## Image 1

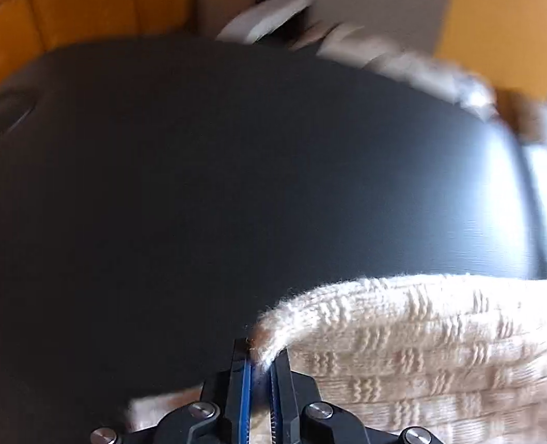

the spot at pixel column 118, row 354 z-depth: 147 mm
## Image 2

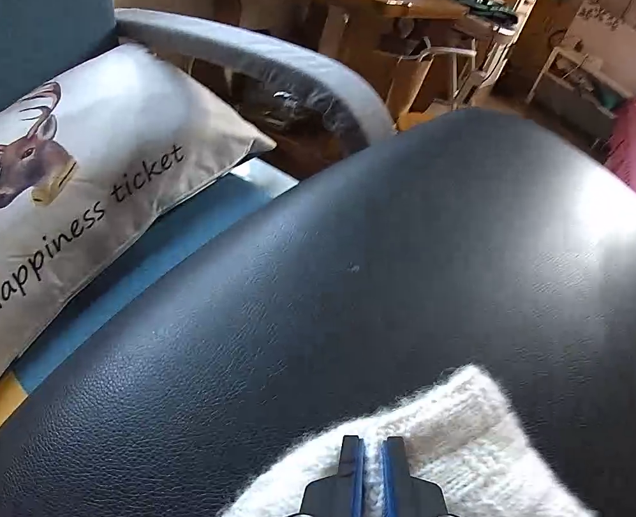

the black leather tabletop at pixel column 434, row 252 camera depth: 204 mm
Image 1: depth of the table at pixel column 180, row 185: 224 mm
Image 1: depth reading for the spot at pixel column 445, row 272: 190 mm
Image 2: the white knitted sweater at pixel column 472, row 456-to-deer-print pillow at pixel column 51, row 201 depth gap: 197 mm
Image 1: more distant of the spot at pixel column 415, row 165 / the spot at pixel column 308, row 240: The spot at pixel column 415, row 165
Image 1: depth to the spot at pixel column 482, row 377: 121 mm
